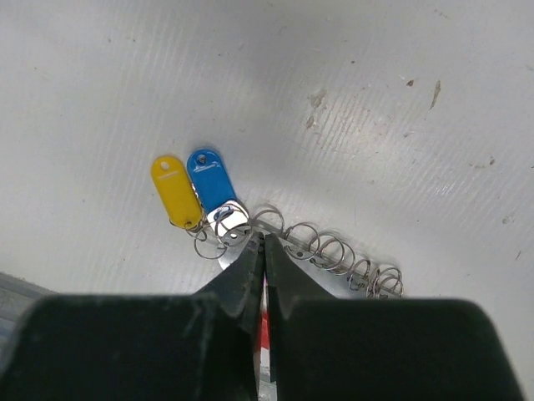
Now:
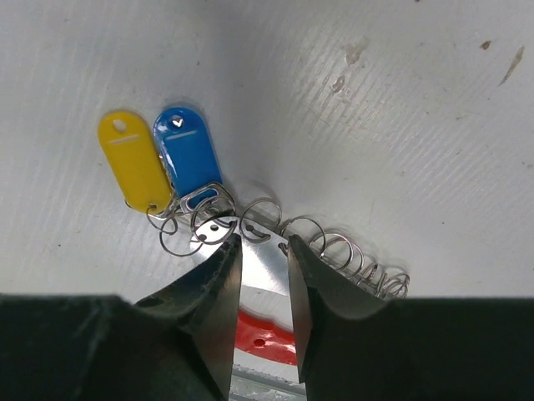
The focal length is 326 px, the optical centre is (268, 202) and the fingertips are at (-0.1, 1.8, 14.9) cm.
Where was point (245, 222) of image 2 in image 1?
[257, 230]
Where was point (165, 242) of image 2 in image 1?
[199, 249]
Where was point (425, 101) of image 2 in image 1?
[376, 126]
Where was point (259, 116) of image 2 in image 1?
[258, 150]
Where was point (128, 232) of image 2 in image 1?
[172, 244]
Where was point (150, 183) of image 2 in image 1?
[186, 205]
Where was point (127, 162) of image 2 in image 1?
[170, 191]
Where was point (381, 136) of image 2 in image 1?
[349, 155]
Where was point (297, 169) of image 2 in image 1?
[290, 185]
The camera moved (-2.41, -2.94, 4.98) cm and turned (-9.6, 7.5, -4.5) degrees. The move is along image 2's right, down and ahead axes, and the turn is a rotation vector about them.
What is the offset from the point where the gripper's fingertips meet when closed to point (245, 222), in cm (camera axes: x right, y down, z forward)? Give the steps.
In image 1: (257, 230)
Lens distortion: small
Without the rotation = (257, 230) rotated by (9.6, -7.5, 4.5) degrees = (214, 173)
Parallax in y = 173 − 222 = -49 px
Pixels from centre = 173 − 202 = -29 px
Depth = (focal length × move down − pixels from centre × move ahead) ÷ parallax = (326 × (-2.94) − (-29) × 4.98) ÷ (-49) = (-958.44 − (-144.42)) ÷ (-49) = -814.02 ÷ (-49) = 16.6 cm
Right of the camera = (x − centre x) × depth ÷ focal length = (245 − 268) × 16.6 ÷ 326 = -1.2 cm
Down from the camera = (y − centre y) × depth ÷ focal length = (222 − 202) × 16.6 ÷ 326 = 1.0 cm
Offset = (right, down, depth) − fingertips = (-1.2, 1.0, 16.6) − (-0.1, 1.8, 14.9) = (-1.1, -0.8, 1.7) cm
Between the fingers? no
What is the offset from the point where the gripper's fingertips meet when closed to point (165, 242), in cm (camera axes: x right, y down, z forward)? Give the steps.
In image 1: (199, 249)
Lens distortion: small
Without the rotation = (199, 249) rotated by (9.6, -7.5, 4.5) degrees = (152, 187)
Parallax in y = 187 − 242 = -55 px
Pixels from centre = 187 − 202 = -15 px
Depth = (focal length × move down − pixels from centre × move ahead) ÷ parallax = (326 × (-2.94) − (-15) × 4.98) ÷ (-55) = (-958.44 − (-74.7)) ÷ (-55) = -883.74 ÷ (-55) = 16.1 cm
Right of the camera = (x − centre x) × depth ÷ focal length = (165 − 268) × 16.1 ÷ 326 = -5.1 cm
Down from the camera = (y − centre y) × depth ÷ focal length = (242 − 202) × 16.1 ÷ 326 = 2.0 cm
Offset = (right, down, depth) − fingertips = (-5.1, 2.0, 16.1) − (-0.1, 1.8, 14.9) = (-5.0, 0.2, 1.2) cm
Between the fingers? maybe
